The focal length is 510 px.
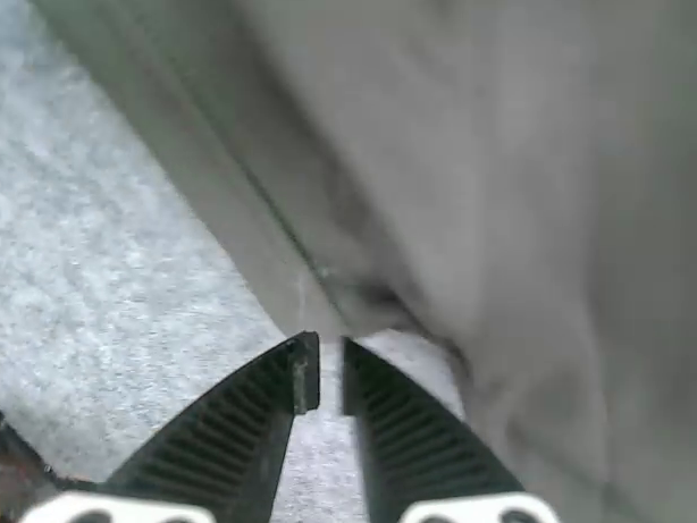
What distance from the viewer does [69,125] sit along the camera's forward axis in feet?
0.43

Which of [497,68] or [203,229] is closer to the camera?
[497,68]

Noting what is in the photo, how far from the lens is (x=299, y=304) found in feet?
0.51

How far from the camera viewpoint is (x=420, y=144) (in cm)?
12.8

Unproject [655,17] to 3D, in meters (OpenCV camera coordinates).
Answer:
(0.068, -0.054, 0.112)

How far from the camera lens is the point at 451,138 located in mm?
128

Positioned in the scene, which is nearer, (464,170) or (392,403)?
(392,403)

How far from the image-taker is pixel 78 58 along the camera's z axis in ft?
0.41

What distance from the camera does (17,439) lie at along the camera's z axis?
195 mm

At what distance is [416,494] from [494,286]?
71 millimetres

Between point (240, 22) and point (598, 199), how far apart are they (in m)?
0.10

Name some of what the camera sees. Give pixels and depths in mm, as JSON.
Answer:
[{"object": "olive shirt", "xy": [492, 185], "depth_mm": 132}]

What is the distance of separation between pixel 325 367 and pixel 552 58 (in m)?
0.11

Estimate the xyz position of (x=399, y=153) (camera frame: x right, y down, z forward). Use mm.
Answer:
(13, -27, 129)

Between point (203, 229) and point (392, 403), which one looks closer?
point (392, 403)

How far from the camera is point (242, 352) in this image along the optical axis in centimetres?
16.7

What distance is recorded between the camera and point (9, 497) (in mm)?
214
